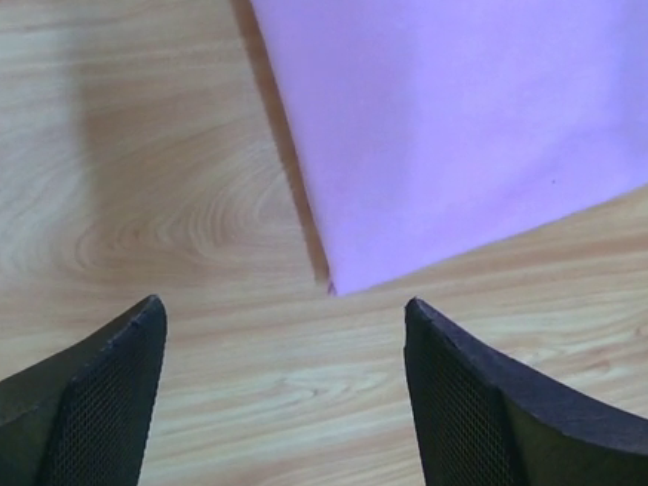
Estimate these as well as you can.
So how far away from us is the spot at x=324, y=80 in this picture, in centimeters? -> It's 21.8cm away.
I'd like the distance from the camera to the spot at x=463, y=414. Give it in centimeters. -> It's about 10.3cm away.
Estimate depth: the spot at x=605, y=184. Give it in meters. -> Around 0.264m.
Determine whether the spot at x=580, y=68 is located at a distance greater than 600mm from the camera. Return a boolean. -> false
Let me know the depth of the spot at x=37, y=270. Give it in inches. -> Estimated at 8.2in.
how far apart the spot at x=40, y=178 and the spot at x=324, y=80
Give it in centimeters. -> That's roughly 10.9cm.
